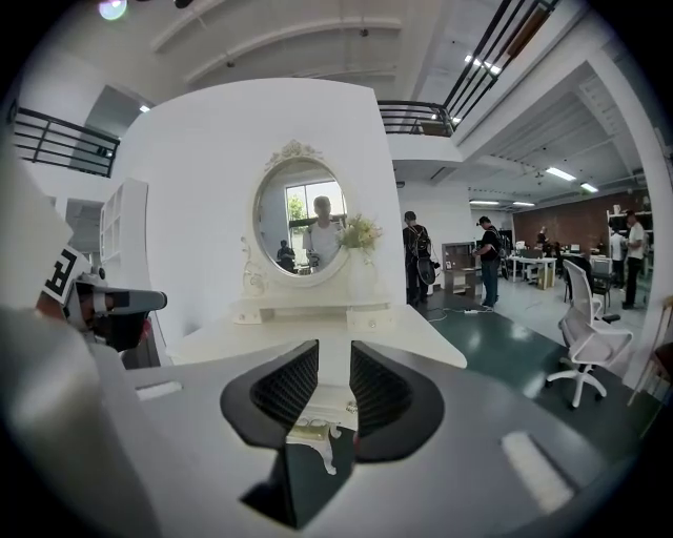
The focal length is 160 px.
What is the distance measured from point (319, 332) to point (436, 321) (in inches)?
105.00

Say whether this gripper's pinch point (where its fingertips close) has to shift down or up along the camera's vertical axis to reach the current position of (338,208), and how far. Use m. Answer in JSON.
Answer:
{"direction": "up", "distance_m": 0.353}

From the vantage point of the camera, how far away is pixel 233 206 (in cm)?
84.9

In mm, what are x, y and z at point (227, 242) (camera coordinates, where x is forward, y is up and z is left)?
(872, 136, 663)

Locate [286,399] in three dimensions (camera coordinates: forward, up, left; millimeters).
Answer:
(69, -74, 26)

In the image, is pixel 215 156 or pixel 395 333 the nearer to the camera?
pixel 395 333

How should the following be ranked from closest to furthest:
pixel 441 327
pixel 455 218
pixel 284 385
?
pixel 284 385
pixel 441 327
pixel 455 218

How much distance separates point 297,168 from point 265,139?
0.987 ft

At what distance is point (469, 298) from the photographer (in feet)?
10.149

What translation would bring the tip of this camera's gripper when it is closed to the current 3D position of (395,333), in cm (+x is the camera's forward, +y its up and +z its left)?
(47.5, -22.4, -24.9)

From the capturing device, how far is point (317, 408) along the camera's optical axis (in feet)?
1.382

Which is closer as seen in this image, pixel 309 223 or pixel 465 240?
pixel 309 223

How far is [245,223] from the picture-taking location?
2.757 feet

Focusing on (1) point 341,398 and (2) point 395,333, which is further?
(2) point 395,333

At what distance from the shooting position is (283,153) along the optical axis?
2.596ft

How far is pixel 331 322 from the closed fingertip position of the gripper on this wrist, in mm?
690

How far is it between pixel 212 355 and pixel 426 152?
3741mm

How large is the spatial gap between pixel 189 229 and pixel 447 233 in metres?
4.949

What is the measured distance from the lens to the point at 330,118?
2.489 feet

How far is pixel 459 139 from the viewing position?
1.987 m

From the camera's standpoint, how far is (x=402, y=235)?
2.725 feet

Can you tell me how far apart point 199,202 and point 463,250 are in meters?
5.223

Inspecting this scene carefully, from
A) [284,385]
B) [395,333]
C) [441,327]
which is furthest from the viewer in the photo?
[441,327]

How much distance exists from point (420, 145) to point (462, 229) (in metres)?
2.578

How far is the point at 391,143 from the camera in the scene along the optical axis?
2420 mm

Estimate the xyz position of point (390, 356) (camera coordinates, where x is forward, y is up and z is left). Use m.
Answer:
(0.081, -0.053, -0.032)

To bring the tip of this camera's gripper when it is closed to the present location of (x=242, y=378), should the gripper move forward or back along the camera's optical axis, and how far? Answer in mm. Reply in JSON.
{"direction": "back", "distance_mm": 53}
